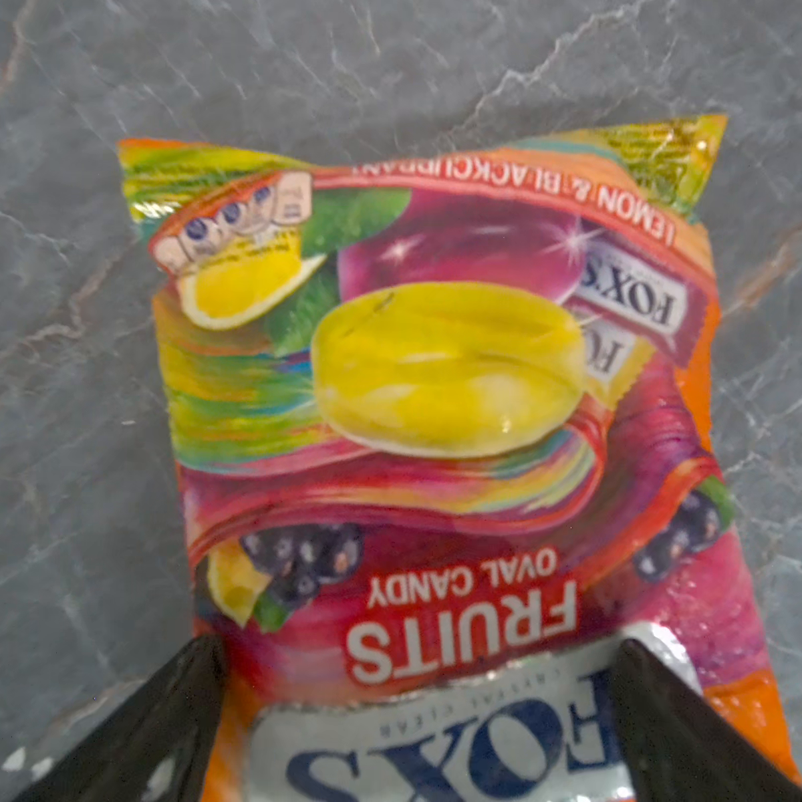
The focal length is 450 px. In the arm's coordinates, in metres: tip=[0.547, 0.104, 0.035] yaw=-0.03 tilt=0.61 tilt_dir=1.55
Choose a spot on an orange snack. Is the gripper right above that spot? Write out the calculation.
Orange snack: at (448, 375)
Where the gripper would land: (425, 657)
Gap right in the image ≈ 0.004 m
Gap up in the image ≈ 0.053 m
Image right, in the arm's axes = (cos(yaw), sin(yaw)) = (cos(-0.03), sin(-0.03)) = (1.000, -0.030)
Image up, in the arm's axes = (-sin(yaw), cos(yaw)) = (0.030, 1.000)
Move = gap right × image right + gap up × image up = 0.004 × (1.000, -0.030) + 0.053 × (0.030, 1.000) = (0.006, 0.053) m
Goal = tip + move = (0.547, 0.104) + (0.006, 0.053) = (0.553, 0.157) m
Length of the move = √(0.006² + 0.053²) = 0.053 m
Lined up (within 0.02 m)? 0.053 ≥ 0.02, so no
